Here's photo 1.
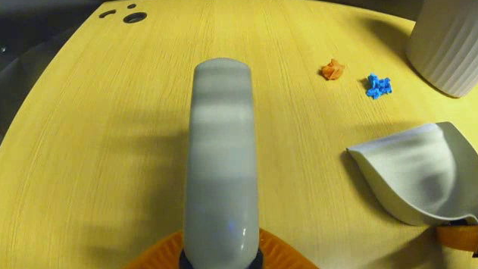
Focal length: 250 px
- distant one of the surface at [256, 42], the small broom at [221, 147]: surface at [256, 42]
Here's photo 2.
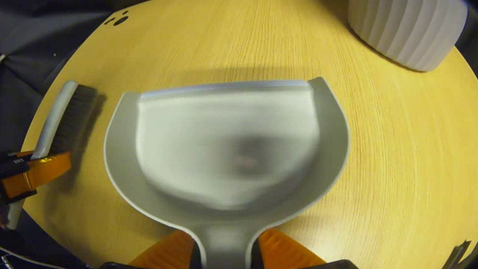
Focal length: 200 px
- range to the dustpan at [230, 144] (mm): 162
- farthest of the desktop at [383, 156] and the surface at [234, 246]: desktop at [383, 156]
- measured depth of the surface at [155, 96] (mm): 173
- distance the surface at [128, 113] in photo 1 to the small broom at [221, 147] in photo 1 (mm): 234
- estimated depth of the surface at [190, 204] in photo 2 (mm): 142
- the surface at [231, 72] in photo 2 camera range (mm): 235
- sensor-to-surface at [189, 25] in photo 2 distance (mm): 306
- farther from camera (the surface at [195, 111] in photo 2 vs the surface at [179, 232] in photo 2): surface at [195, 111] in photo 2
